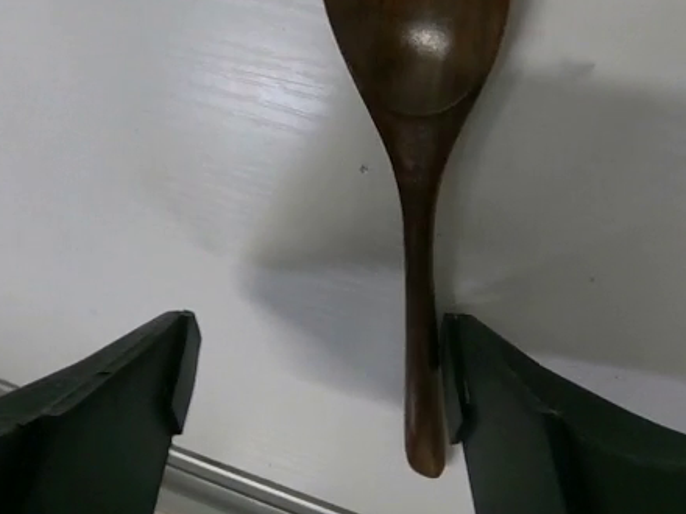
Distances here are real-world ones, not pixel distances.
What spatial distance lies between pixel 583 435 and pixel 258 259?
101 mm

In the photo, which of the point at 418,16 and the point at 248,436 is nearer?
the point at 418,16

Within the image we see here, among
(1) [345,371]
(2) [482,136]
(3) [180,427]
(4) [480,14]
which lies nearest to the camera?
(4) [480,14]

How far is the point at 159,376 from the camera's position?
0.417 feet

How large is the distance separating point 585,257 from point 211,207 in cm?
8.9

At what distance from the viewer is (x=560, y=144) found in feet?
0.38

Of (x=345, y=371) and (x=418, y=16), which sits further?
(x=345, y=371)

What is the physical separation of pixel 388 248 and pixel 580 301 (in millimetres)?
44

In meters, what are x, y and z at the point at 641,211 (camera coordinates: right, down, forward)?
(0.057, -0.009, 0.117)

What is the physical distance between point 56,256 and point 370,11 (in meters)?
0.13

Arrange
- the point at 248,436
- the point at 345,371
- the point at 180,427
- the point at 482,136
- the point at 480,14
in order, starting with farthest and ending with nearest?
the point at 248,436 → the point at 345,371 → the point at 180,427 → the point at 482,136 → the point at 480,14

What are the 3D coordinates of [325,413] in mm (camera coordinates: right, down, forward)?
(-6, 48, 188)

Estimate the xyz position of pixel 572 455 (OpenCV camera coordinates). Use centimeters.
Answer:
(2.7, 2.3, 7.1)

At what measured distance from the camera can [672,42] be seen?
99mm

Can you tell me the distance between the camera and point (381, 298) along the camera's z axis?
0.501ft

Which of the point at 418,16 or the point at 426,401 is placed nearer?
the point at 418,16

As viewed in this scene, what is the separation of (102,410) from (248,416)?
4.31 inches

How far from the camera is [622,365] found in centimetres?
13.9

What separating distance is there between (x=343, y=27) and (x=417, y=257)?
5.0cm

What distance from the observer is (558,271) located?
0.13 m

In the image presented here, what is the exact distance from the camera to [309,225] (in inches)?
5.79

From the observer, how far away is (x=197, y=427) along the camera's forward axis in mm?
219

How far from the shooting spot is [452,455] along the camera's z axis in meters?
0.18
